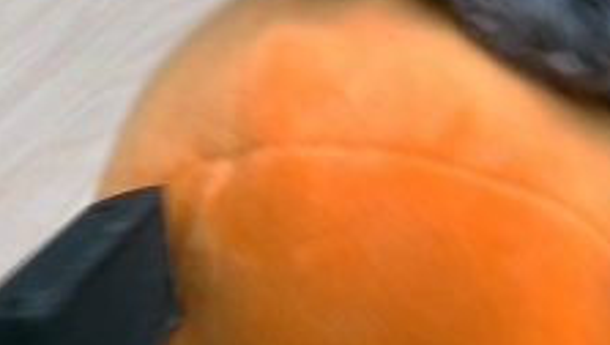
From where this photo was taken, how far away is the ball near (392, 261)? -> 73 mm
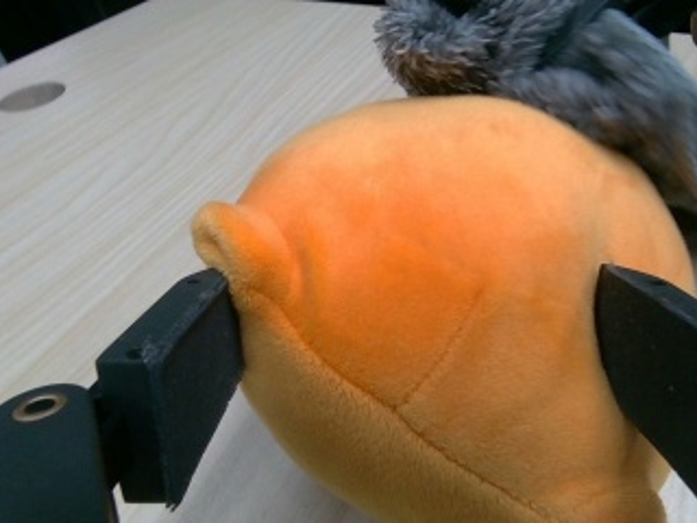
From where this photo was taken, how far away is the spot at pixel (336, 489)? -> 91 mm
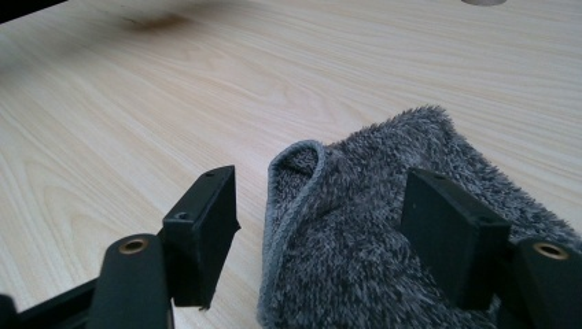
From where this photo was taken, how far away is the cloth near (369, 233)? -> 131 mm
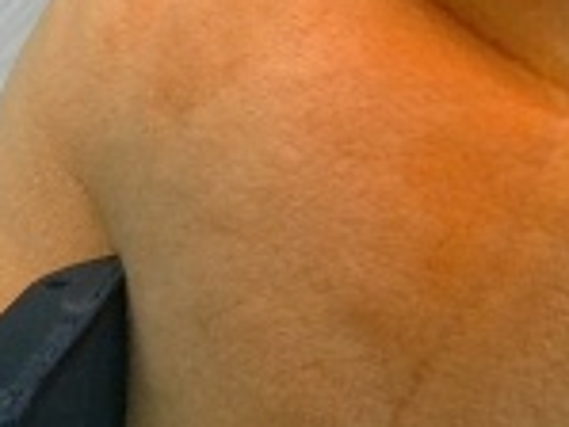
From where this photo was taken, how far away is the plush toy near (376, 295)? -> 72 mm
